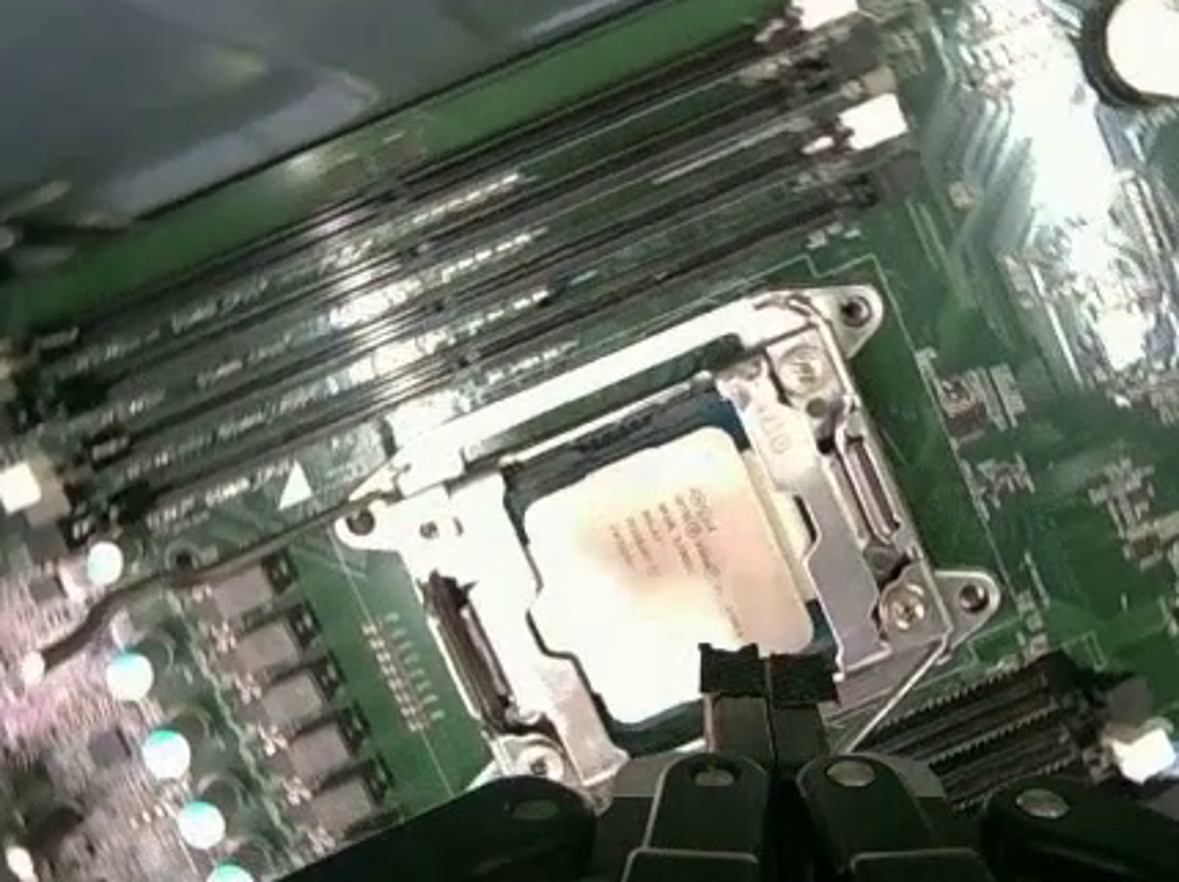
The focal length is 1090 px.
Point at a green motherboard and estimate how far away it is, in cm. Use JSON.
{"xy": [1150, 377], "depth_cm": 19.5}
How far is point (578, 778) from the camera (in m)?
0.189
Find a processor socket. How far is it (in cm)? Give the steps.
Pixel: (691, 490)
Edge pixels: (444, 651), (890, 472)
Size in the image = √((890 - 444)² + (651 - 472)²) = 481 px
Real size ≈ 8.4 cm
Distance from the camera = focal length × real size / size in the image = 1090 × 8.4 / 481 = 19.0 cm
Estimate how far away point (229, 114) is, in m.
0.162
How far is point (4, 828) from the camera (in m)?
0.194
